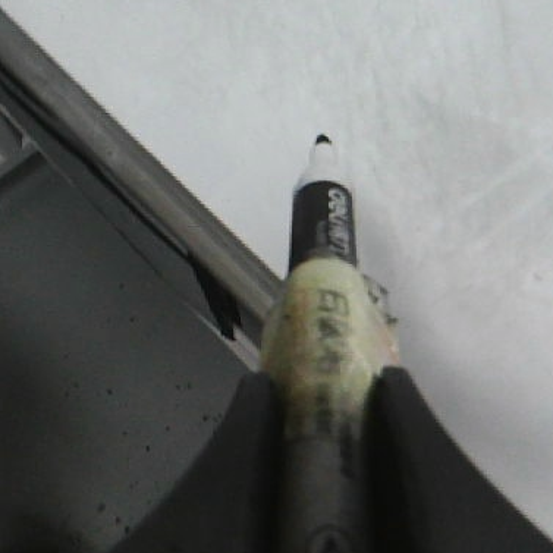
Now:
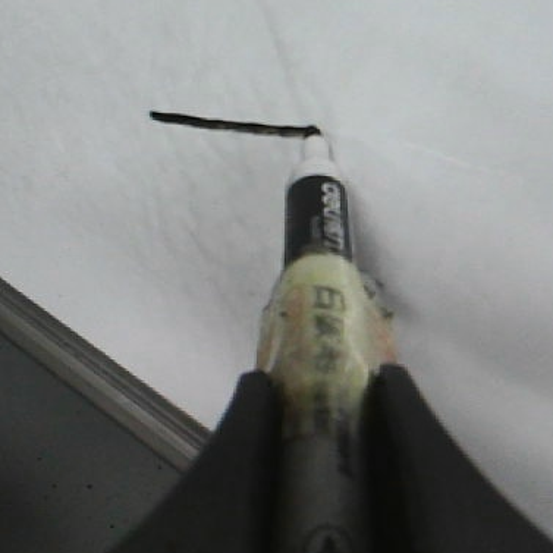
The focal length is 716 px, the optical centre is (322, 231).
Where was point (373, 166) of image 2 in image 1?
out of view
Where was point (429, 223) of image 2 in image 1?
out of view
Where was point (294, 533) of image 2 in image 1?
on the gripper
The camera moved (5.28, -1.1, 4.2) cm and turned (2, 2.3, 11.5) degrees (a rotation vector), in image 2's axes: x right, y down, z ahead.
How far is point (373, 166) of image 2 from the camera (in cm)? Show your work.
Same point in image 1: out of view, so can't triangulate
Estimated depth ≈ 17.2 cm
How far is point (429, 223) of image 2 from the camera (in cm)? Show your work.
Same point in image 1: out of view, so can't triangulate
Estimated depth ≈ 16.9 cm
